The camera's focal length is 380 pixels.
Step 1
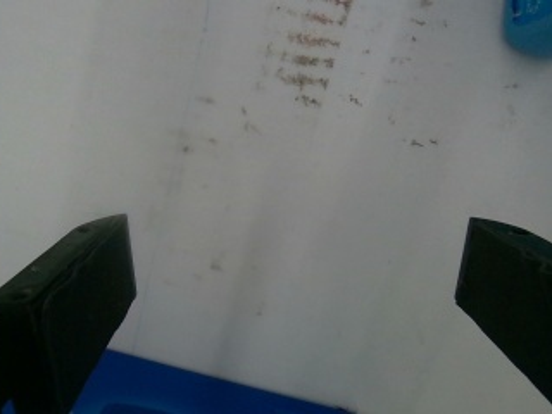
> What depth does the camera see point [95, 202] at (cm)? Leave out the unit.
23.3
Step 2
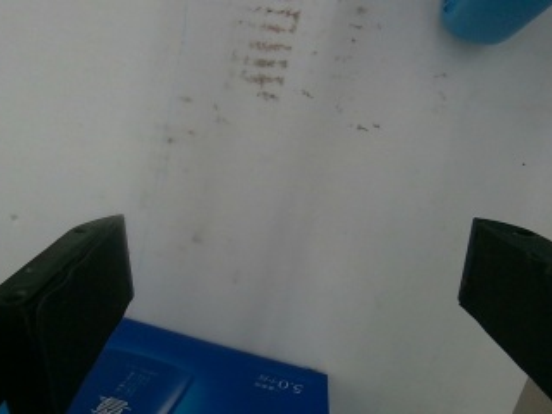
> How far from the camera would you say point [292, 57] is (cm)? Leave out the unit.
25.7
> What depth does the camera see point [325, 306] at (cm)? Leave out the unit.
27.9
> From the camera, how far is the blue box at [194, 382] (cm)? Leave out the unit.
24.4
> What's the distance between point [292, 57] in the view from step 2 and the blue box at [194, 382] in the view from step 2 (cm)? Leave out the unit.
22.8
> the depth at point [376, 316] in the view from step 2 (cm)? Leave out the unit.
27.7
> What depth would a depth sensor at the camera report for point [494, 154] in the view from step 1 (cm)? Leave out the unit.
22.5
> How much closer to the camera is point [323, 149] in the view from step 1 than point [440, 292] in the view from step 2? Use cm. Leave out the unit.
4.5
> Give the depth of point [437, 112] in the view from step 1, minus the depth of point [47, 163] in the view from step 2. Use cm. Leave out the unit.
-6.5
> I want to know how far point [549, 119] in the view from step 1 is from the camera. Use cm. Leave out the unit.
22.1
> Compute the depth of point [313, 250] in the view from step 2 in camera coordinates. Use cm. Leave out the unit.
27.4
